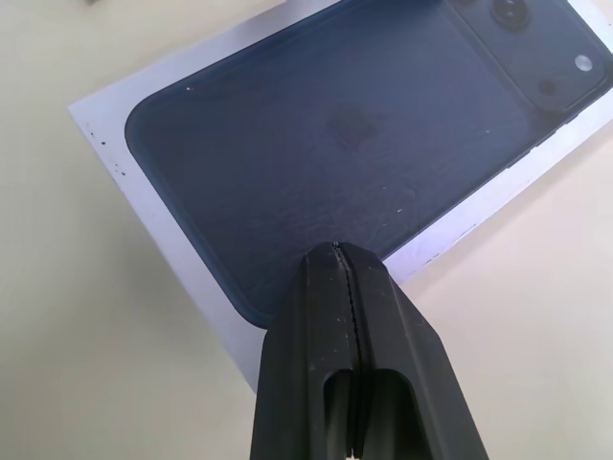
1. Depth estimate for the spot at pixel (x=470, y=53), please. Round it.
12 centimetres
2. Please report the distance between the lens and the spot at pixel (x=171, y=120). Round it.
10 centimetres
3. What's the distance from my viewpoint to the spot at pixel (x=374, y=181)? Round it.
11 centimetres
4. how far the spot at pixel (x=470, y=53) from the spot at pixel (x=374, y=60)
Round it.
3 centimetres
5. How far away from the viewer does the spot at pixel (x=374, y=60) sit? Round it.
12 centimetres
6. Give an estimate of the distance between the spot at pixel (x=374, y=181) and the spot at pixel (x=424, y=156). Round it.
2 centimetres
